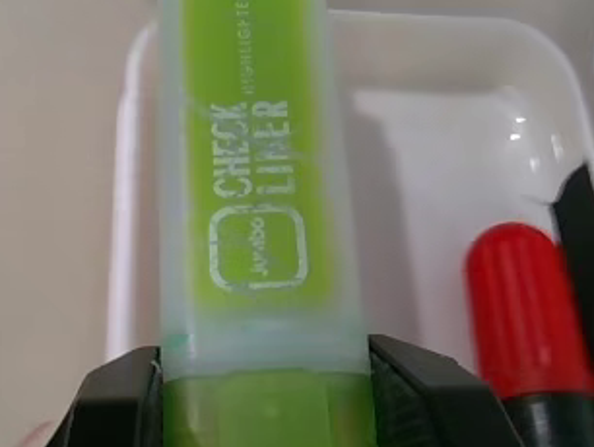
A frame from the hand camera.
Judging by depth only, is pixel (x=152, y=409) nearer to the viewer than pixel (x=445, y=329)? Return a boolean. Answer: true
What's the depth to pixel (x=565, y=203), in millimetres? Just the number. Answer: 156
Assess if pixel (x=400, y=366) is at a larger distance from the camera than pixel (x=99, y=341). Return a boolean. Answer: false
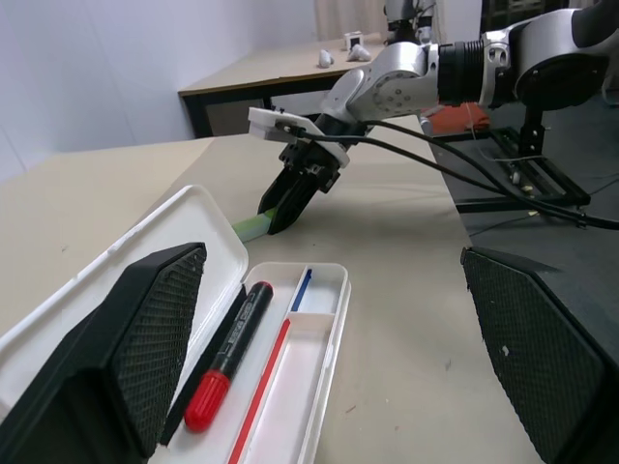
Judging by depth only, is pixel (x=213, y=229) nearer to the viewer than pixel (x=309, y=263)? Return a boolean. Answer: true
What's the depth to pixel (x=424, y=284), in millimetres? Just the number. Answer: 308
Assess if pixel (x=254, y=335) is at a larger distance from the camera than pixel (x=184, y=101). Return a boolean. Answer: false
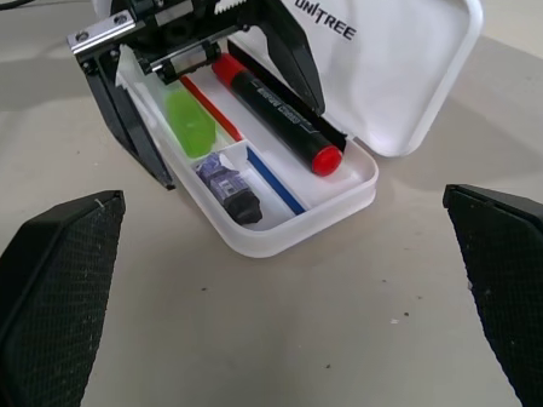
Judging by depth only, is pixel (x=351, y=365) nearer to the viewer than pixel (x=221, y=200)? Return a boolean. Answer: true
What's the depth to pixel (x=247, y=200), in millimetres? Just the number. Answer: 229
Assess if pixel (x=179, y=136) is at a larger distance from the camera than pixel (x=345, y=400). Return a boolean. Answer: true
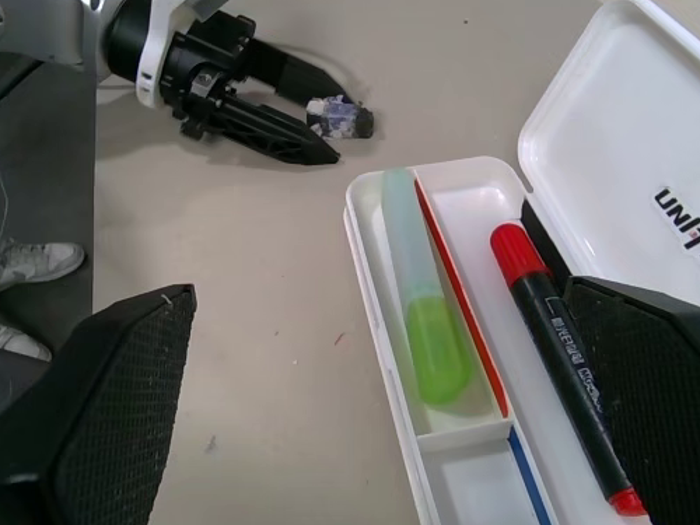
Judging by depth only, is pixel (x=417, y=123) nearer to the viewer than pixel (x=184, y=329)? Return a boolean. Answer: false
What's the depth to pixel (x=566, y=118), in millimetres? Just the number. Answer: 255
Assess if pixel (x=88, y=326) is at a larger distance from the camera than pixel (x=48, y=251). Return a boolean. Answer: false
